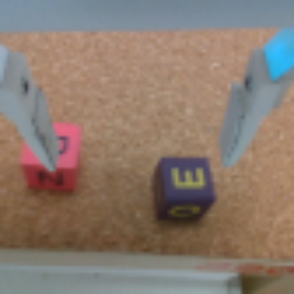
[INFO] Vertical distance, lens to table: 25.1 cm.
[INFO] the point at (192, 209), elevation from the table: 1.9 cm.
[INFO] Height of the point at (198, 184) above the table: 3.5 cm.
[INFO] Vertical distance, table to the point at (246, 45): 0.0 cm.
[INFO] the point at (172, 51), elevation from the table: 0.0 cm.
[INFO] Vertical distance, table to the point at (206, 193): 3.5 cm.
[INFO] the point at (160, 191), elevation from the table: 2.4 cm.
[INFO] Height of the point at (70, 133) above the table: 3.6 cm.
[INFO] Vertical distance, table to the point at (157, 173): 2.3 cm.
